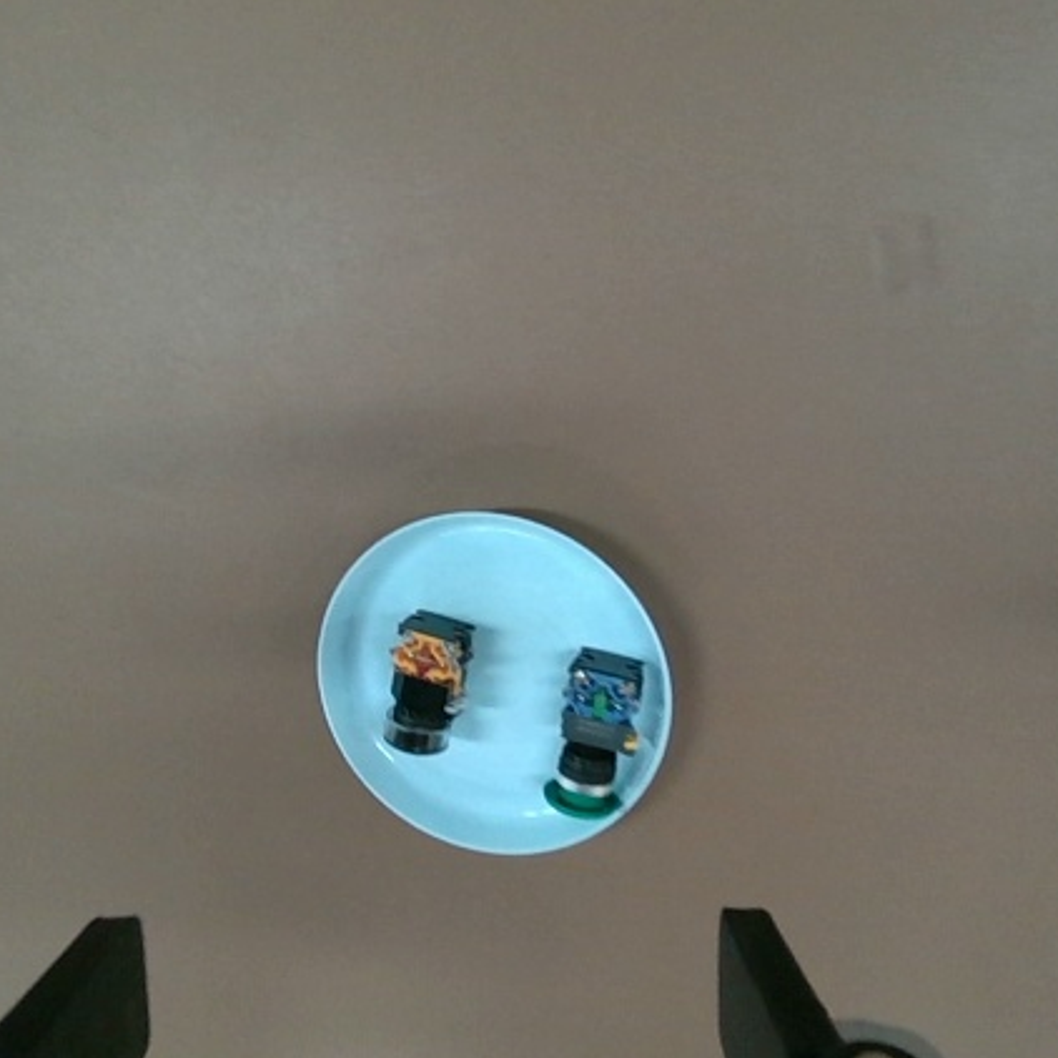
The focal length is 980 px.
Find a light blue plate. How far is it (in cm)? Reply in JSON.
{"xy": [540, 600], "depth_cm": 48.9}
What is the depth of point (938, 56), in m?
0.385
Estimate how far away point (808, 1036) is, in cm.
11.4
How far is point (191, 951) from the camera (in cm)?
61.9
